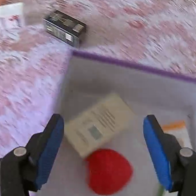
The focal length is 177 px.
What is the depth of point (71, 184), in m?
0.220
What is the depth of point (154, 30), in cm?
41.1
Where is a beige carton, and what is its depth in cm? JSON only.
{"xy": [98, 124], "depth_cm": 22.3}
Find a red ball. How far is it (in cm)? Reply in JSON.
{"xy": [110, 172], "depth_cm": 20.3}
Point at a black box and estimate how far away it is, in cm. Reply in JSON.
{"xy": [65, 28], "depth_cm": 31.6}
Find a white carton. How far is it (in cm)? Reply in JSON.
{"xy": [10, 20], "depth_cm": 32.2}
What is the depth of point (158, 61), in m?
0.365
